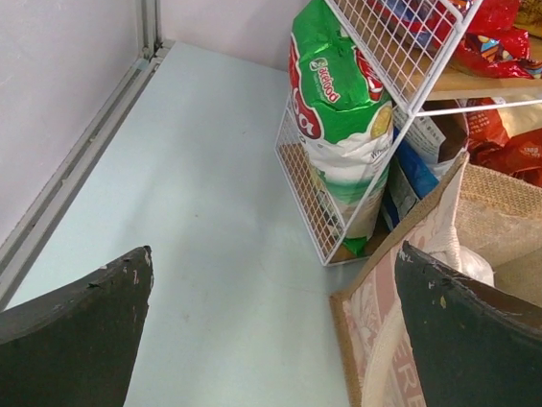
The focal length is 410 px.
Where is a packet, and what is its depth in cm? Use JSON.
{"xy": [341, 99], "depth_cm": 32.0}
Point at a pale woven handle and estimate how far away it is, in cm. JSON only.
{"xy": [391, 333], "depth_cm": 33.4}
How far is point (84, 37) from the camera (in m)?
0.520
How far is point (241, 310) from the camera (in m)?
0.446
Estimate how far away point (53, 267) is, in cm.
43.4
